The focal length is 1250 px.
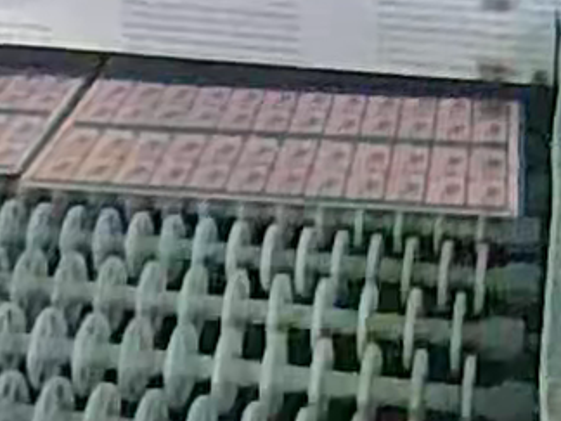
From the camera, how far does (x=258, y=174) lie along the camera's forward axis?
78.8 cm

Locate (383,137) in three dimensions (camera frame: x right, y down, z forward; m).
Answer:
(0.068, -0.048, 0.824)

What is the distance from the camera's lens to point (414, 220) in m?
0.74

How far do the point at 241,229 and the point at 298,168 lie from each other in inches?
2.72

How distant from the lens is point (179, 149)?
81.8cm

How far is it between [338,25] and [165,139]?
0.16 meters

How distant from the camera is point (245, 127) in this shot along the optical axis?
2.775ft

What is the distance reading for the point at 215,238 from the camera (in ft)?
2.42

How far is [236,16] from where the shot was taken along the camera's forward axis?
2.960ft

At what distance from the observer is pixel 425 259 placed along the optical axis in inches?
28.11

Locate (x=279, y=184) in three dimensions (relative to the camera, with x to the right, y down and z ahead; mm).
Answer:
(-1, -16, 774)

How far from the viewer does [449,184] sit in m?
0.77

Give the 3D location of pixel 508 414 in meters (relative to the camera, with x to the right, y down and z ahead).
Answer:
(0.106, 0.095, 0.586)

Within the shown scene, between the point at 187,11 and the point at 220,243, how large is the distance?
246 mm

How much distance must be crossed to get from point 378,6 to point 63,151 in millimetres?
245

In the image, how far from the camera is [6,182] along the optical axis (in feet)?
2.58
